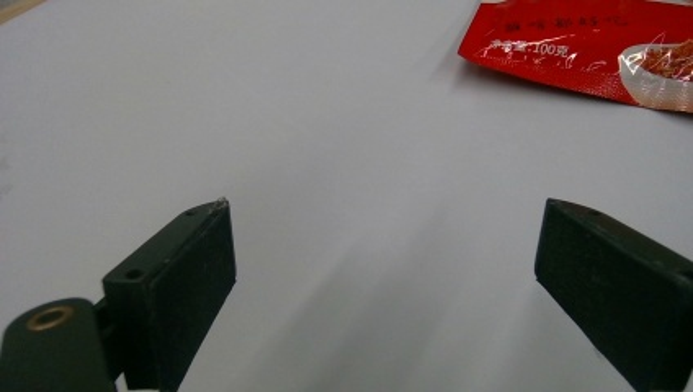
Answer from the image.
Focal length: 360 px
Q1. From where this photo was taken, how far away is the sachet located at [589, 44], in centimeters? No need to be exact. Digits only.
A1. 17

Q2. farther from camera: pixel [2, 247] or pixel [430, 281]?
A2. pixel [2, 247]

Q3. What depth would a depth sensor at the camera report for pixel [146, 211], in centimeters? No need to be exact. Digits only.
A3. 17

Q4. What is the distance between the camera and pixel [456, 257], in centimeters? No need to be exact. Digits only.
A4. 14

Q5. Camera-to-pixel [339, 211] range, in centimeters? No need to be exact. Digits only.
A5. 16

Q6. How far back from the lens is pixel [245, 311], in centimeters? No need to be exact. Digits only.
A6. 14

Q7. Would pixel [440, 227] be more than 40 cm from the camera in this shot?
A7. no

